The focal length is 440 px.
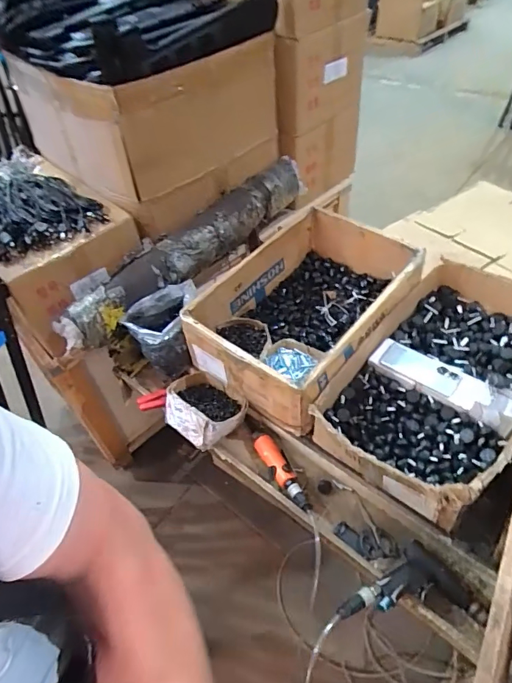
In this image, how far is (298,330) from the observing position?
3.774 feet

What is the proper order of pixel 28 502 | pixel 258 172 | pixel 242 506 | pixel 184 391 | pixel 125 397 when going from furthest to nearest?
pixel 242 506, pixel 258 172, pixel 125 397, pixel 184 391, pixel 28 502

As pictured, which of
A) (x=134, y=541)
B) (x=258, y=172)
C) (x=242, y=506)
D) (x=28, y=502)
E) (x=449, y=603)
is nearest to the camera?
(x=28, y=502)

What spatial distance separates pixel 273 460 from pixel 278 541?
2.157ft

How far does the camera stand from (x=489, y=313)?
1101 millimetres

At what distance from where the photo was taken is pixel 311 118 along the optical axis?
4.693 ft

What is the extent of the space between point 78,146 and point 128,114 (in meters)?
0.273

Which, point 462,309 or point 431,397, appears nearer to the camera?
point 431,397

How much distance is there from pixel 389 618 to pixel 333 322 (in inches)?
35.51

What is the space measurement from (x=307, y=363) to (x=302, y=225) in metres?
0.432

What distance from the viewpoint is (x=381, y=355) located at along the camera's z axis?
1005 mm

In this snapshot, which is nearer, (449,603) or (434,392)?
(449,603)

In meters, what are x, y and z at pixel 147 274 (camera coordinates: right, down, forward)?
(-0.270, -0.167, 1.103)

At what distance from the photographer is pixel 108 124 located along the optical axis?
1048 millimetres

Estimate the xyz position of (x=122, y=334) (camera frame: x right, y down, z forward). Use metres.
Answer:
(-0.332, -0.017, 1.109)

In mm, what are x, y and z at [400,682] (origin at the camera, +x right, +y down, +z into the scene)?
(390, 917, 1196)

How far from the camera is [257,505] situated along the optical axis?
154.0cm

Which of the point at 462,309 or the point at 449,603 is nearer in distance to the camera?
the point at 449,603

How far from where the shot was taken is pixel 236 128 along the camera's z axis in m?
1.215

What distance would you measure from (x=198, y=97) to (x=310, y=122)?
486 mm

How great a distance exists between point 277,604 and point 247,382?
32.01 inches

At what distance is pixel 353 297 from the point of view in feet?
3.900

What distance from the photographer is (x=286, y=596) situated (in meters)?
1.351
